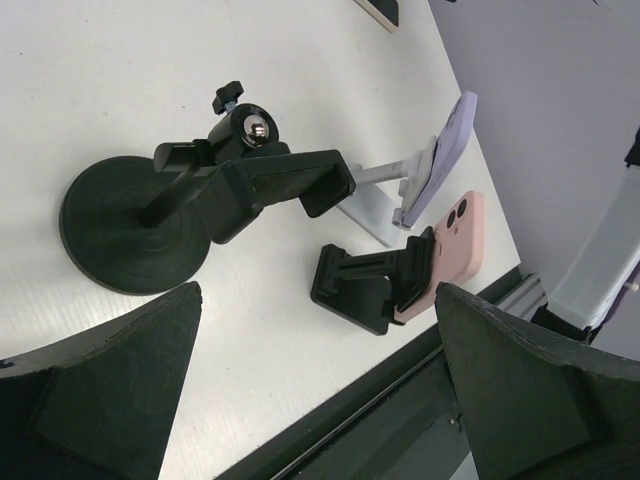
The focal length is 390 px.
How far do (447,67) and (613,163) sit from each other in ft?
1.120

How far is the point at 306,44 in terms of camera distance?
49.8cm

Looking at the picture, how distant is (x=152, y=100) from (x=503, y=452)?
14.28 inches

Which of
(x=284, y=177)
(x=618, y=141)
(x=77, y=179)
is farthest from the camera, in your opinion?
(x=618, y=141)

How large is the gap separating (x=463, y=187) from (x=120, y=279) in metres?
0.574

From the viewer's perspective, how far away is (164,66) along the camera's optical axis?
36.0cm

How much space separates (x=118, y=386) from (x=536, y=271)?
0.856 metres

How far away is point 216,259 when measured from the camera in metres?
0.348

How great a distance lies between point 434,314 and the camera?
1.785ft

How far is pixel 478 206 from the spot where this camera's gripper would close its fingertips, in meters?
0.200

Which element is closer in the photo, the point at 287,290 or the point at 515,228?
the point at 287,290

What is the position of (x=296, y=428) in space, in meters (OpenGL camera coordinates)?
(-0.024, -0.170, -0.364)

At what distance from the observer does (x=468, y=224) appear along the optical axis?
299mm

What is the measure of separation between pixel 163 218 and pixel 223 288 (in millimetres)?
89

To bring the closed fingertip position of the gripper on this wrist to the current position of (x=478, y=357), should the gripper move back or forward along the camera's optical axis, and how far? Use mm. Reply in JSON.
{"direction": "back", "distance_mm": 38}

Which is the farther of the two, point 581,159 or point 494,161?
point 494,161

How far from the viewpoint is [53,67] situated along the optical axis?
298mm

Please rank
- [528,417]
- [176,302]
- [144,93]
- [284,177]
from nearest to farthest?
[528,417] < [176,302] < [284,177] < [144,93]

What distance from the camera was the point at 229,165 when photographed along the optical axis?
15.4 centimetres

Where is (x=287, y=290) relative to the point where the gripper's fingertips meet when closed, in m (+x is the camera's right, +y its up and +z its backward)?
(-0.033, -0.027, -0.242)

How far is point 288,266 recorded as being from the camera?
15.68 inches

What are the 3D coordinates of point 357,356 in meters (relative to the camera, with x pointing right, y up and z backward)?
(0.039, -0.121, -0.433)

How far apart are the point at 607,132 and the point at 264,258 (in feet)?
2.125

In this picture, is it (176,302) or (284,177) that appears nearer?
(176,302)

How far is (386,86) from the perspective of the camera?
0.597 m

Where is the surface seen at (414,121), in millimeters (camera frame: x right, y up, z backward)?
(147, 200, -627)

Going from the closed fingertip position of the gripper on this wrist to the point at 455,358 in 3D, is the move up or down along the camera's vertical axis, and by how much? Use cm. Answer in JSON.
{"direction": "down", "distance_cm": 2.0}
